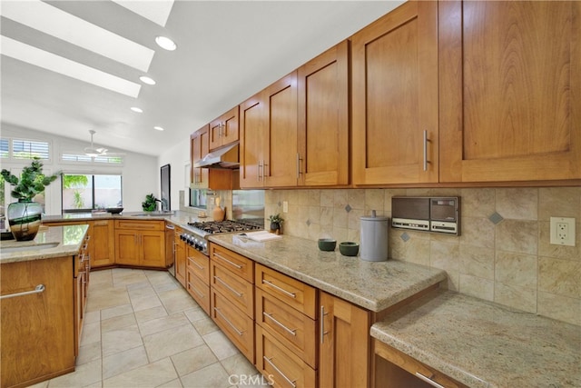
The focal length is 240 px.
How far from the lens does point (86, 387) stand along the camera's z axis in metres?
1.66

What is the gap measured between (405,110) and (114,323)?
10.3ft

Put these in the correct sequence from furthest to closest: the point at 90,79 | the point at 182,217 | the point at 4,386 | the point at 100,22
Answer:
the point at 182,217 → the point at 90,79 → the point at 100,22 → the point at 4,386

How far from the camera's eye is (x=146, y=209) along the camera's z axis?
5.11m

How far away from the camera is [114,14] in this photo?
1.83 metres

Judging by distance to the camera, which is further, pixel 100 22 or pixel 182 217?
pixel 182 217

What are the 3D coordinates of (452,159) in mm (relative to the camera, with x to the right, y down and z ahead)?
(644, -137, 973)

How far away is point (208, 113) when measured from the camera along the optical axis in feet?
11.4

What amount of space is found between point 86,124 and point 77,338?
5.06 m

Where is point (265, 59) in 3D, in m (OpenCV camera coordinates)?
(-0.20, -1.10, 2.01)

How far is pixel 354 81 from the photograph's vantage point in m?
1.35

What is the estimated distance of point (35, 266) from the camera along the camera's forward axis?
5.45 feet

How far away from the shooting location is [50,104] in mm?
4223

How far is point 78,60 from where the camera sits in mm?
2676

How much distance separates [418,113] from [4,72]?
486 cm

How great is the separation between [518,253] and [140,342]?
2785 millimetres

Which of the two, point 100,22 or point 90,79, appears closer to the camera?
point 100,22

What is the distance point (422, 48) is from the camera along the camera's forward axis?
106 centimetres

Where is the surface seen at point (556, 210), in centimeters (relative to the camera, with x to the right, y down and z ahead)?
(110, 7, 101)

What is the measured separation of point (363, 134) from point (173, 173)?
591 centimetres

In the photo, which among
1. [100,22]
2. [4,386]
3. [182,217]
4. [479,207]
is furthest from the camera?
[182,217]

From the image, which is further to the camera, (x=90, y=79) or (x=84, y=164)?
(x=84, y=164)

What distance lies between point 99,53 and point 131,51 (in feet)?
1.18
